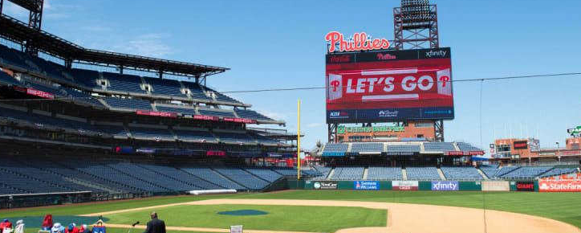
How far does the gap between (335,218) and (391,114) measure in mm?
41093

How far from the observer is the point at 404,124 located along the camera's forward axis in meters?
73.6

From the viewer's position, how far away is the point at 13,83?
39094 mm

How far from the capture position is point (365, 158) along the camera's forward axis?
70.2m

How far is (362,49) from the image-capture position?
6634 centimetres

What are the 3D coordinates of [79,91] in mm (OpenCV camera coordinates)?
(-27962, -3355, 53887)

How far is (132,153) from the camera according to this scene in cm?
5817

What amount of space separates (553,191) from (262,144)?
40994 millimetres

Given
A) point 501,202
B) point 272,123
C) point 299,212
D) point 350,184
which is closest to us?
point 299,212

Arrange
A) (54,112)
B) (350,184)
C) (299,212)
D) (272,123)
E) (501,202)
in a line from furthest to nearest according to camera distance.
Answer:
(272,123) → (350,184) → (54,112) → (501,202) → (299,212)

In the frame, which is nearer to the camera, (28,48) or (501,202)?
(501,202)

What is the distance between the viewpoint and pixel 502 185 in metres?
55.1

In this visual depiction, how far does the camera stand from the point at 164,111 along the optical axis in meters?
59.2

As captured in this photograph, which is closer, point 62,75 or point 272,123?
point 62,75

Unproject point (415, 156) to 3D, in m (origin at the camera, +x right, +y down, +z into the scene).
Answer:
(20.74, 6.61, 68.50)

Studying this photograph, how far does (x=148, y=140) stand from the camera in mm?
57249

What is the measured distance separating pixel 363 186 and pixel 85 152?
3800 centimetres

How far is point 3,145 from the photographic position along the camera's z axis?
138 feet

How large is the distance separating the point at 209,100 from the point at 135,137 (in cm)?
1454

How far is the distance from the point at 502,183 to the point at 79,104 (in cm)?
5492

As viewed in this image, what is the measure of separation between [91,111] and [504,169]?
2475 inches

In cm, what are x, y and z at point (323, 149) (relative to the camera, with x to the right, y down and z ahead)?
(562, 549, 6936)

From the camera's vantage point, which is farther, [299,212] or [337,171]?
[337,171]
